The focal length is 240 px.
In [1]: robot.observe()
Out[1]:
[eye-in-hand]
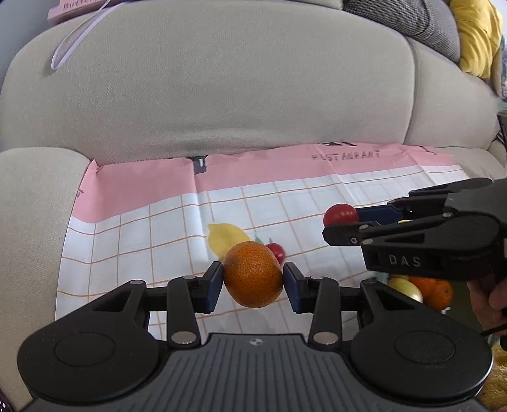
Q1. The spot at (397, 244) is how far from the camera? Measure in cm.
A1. 11.4

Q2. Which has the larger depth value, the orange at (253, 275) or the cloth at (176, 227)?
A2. cloth

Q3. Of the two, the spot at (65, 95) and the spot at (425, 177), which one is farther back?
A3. spot at (425, 177)

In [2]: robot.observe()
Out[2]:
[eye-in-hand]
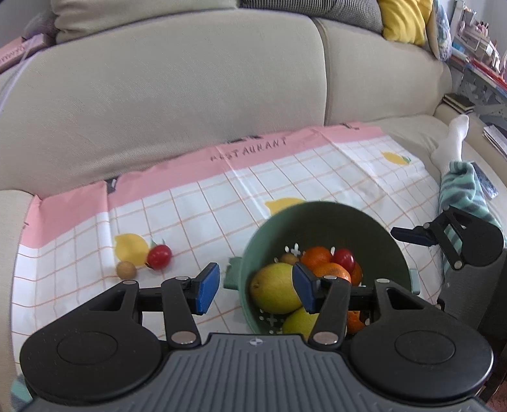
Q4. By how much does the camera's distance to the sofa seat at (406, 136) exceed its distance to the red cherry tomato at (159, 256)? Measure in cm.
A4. 30.5

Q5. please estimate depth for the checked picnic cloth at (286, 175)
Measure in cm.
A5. 42.4

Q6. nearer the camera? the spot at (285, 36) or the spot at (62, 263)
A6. spot at (62, 263)

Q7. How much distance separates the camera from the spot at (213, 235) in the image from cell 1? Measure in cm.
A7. 29.6

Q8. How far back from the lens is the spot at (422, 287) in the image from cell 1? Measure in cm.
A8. 23.2

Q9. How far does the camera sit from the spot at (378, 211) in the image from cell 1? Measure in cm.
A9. 19.2

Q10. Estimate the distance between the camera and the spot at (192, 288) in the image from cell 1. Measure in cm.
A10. 10.1

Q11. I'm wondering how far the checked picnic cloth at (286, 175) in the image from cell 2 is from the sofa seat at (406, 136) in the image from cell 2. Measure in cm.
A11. 45.2

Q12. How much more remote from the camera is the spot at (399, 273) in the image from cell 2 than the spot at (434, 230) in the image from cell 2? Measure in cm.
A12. 6.8

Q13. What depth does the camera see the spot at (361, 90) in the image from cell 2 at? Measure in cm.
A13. 59.6

